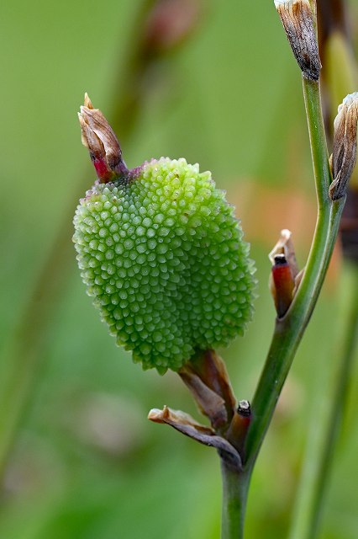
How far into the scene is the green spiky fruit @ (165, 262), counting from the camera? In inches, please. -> around 6.9 inches
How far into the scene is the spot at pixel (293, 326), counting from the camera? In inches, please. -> around 6.9 inches
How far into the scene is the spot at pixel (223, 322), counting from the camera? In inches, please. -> around 7.1 inches
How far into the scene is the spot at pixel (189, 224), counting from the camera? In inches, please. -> around 6.8 inches
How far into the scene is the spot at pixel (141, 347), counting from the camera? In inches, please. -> around 7.0 inches
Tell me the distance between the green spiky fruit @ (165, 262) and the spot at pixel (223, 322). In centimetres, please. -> around 1.3 centimetres
